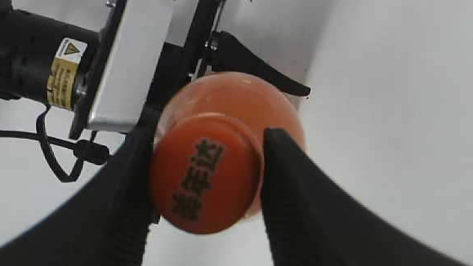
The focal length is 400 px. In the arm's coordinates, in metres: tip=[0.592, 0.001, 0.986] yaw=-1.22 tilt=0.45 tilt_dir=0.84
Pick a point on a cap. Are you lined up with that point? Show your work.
Cap: pixel (205, 177)
Where the gripper would land: (210, 162)
Error right in the picture ≈ 0.002 m
Error up in the picture ≈ -0.001 m
Picture right, in the arm's axes = (cos(yaw), sin(yaw)) = (cos(-1.22), sin(-1.22)) = (0.344, -0.939)
Picture up, in the arm's axes = (-sin(yaw), cos(yaw)) = (0.939, 0.344)
Move = error right × picture right + error up × picture up = 0.002 × (0.344, -0.939) + (-0.001) × (0.939, 0.344) = (0.000, -0.002) m
Target = tip + move = (0.592, 0.001) + (0.000, -0.002) = (0.592, -0.001) m
Distance to move = √(0.000² + (-0.002)²) = 0.002 m
Lined up (within 0.02 m)? 0.002 < 0.02, so yes
